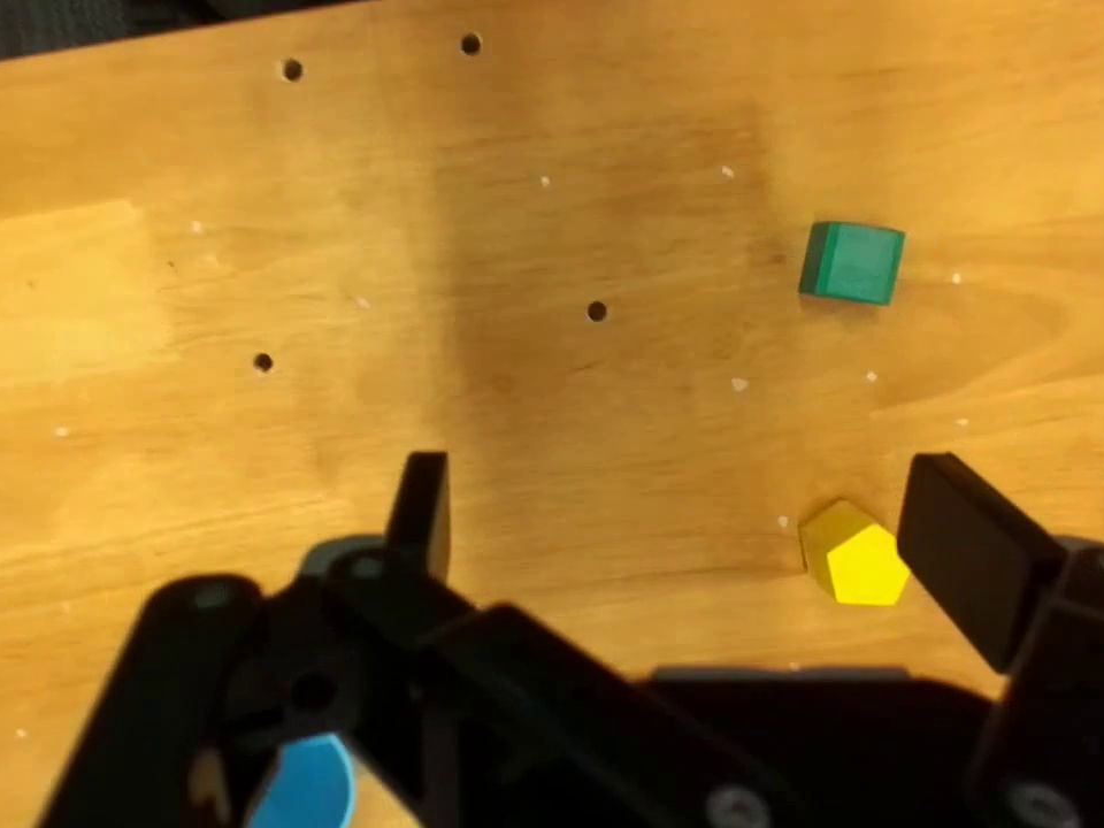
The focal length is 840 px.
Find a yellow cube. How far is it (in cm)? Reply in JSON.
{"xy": [853, 565], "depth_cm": 39.3}
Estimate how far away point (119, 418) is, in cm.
40.8
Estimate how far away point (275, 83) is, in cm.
38.9
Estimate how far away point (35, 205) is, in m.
0.397
